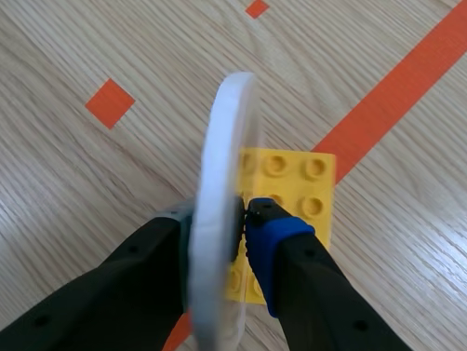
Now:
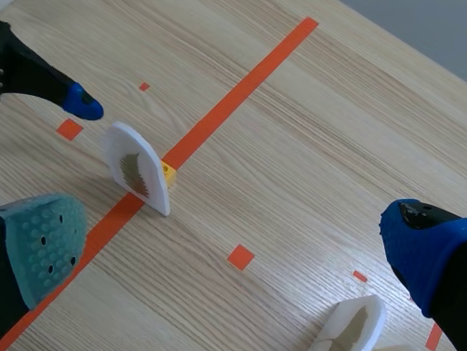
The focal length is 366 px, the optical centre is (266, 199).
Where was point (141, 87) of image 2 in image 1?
[252, 10]
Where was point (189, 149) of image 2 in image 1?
[343, 159]
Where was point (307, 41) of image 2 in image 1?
out of view
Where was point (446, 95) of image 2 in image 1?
out of view
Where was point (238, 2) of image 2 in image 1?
out of view
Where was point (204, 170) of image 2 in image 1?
[372, 214]
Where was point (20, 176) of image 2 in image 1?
[21, 199]
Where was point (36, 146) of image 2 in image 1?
[50, 138]
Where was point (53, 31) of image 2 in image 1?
out of view
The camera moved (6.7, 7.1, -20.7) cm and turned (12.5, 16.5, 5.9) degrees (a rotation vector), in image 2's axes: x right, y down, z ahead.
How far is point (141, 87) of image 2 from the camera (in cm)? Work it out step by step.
Same point in image 1: (252, 10)
Lens distortion: small
With the camera's turn undone = (252, 10) rotated by (-12.5, -16.5, -5.9) degrees = (132, 102)
Shift in y = 102 - 87 = 15 px
Pixels from centre = 102 - 199 = -97 px
Depth = (focal length * move down - pixels from centre * move ahead) / shift = (366 * 7.1 - (-97) * (-20.7)) / 15 = (2598.6 - 2007.9) / 15 = 590.7 / 15 = 39.4 cm
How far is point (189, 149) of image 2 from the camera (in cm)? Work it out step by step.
Same point in image 1: (343, 159)
Lens distortion: small
With the camera's turn undone = (343, 159) rotated by (-12.5, -16.5, -5.9) degrees = (236, 237)
Shift in y = 237 - 149 = 88 px
Pixels from centre = 237 - 199 = 38 px
Depth = (focal length * move down - pixels from centre * move ahead) / shift = (366 * 7.1 - 38 * (-20.7)) / 88 = (2598.6 - (-786.6)) / 88 = 3385.2 / 88 = 38.5 cm
